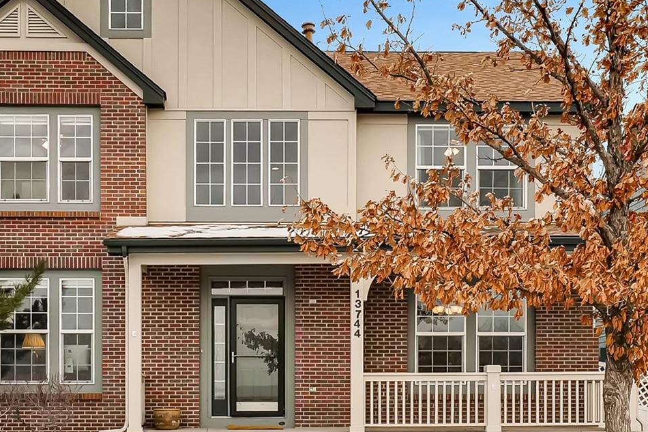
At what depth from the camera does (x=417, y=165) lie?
15166mm

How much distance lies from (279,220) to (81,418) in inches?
188

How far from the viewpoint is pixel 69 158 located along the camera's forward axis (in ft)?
44.7

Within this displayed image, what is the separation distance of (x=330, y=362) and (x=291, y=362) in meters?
0.67

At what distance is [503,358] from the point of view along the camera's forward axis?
1525cm

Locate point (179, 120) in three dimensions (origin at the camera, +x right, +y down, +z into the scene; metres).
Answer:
(-2.55, -1.69, 14.17)

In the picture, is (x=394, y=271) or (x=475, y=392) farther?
(x=475, y=392)

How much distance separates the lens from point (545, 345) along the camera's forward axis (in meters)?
15.2

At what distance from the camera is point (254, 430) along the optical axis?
524 inches

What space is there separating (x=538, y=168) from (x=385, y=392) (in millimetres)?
7613

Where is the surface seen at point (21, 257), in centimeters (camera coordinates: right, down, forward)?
(-510, 70, 1331)

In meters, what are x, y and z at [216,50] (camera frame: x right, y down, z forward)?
(-1.90, -2.94, 14.30)

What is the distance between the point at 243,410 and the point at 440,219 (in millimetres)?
7623

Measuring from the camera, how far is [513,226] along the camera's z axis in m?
7.83

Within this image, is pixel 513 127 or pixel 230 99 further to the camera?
pixel 230 99

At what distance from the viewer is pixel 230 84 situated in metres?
14.3

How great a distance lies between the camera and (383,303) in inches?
586

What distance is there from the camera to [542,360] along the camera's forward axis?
15.1 metres

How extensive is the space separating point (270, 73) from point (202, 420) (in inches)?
244

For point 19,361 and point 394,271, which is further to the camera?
point 19,361

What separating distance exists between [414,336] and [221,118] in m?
5.24
